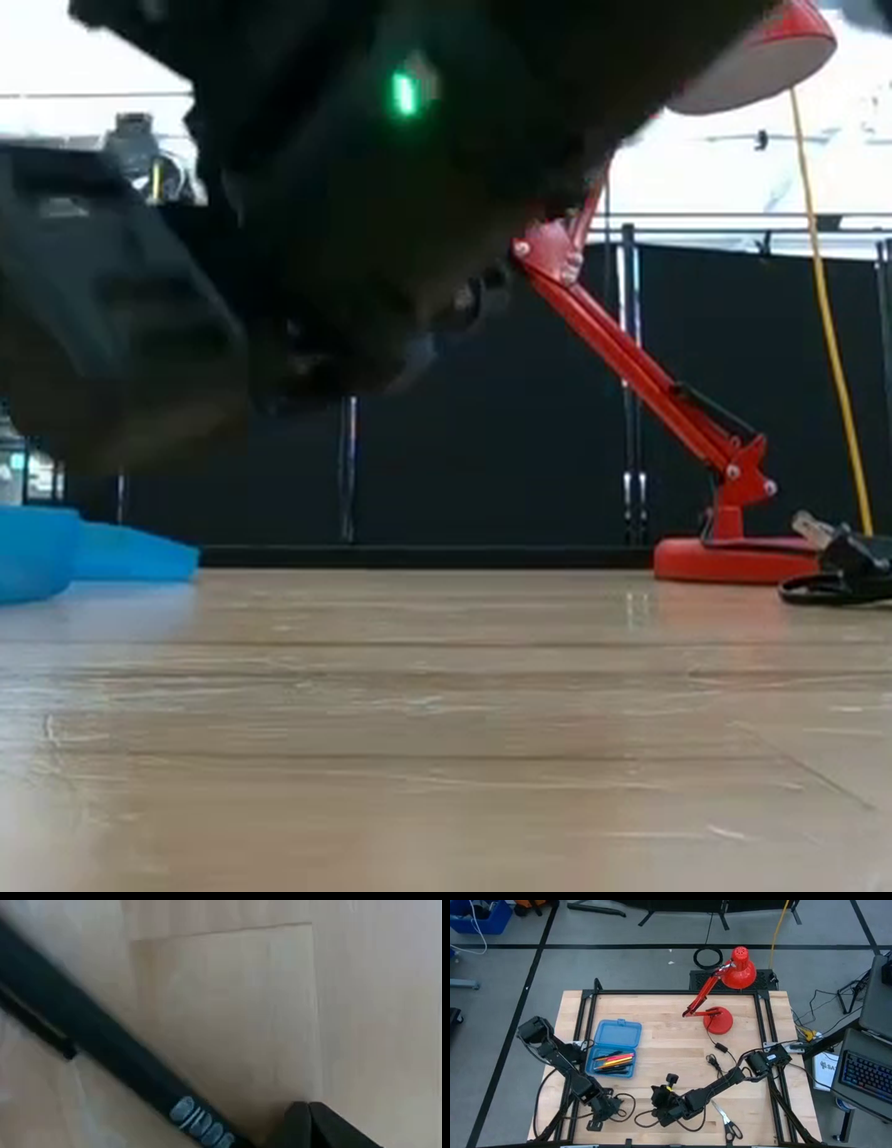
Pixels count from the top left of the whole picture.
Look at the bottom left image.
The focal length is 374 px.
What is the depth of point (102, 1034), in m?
0.076
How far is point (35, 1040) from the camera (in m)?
0.075
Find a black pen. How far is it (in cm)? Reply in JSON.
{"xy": [71, 1036], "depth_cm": 7.5}
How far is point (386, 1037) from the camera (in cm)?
10.7
